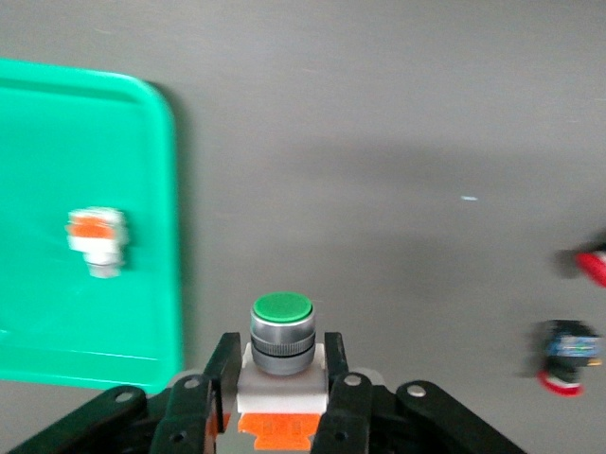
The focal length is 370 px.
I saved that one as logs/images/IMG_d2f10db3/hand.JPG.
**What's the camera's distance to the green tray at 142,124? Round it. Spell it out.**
Thirty-two centimetres

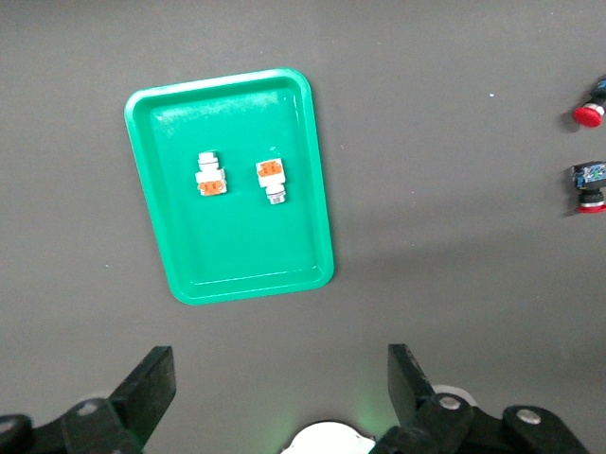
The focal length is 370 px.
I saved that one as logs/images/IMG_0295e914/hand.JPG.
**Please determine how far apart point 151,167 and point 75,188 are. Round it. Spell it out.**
Fourteen centimetres

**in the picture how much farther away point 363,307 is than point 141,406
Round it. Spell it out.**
Fifty-one centimetres

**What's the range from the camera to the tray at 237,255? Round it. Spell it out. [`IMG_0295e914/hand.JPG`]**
Sixty centimetres

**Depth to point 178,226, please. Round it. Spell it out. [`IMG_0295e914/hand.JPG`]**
Fifty-eight centimetres

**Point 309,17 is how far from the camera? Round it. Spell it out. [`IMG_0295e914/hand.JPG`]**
Fifty-one centimetres

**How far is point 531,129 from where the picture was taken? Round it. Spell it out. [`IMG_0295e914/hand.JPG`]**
Fifty-five centimetres

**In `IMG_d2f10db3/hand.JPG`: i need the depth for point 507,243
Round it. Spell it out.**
Thirty-five centimetres

